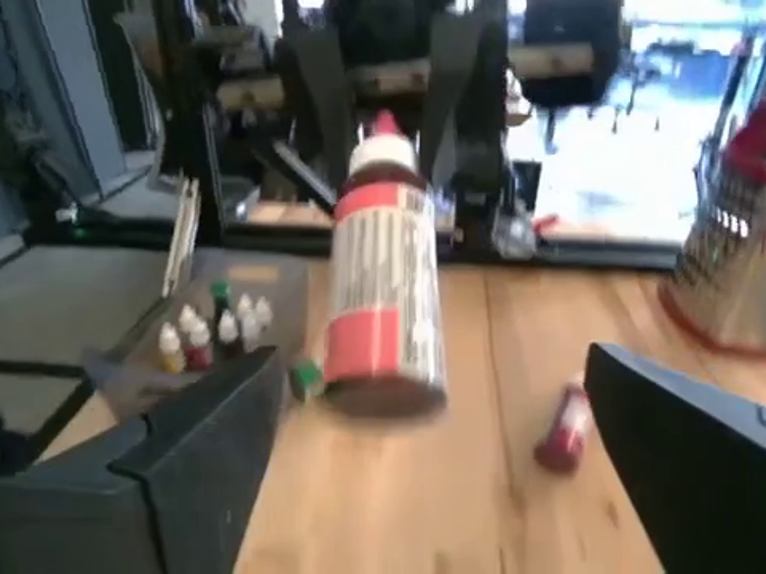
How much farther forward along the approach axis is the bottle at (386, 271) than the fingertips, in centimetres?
4.3 centimetres
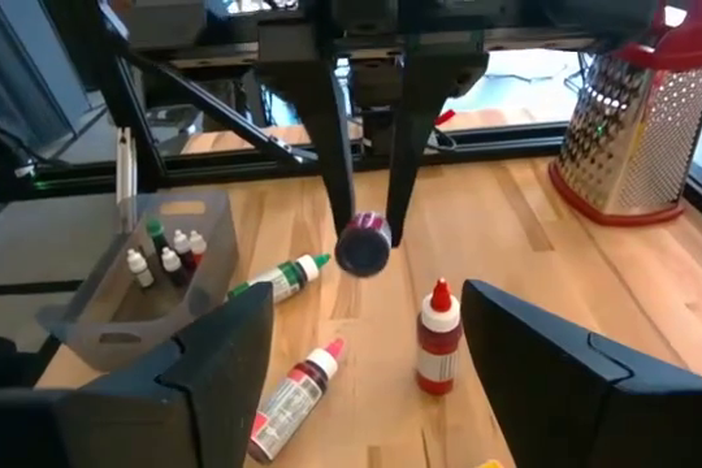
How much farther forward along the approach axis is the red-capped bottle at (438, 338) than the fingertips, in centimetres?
16.7 centimetres
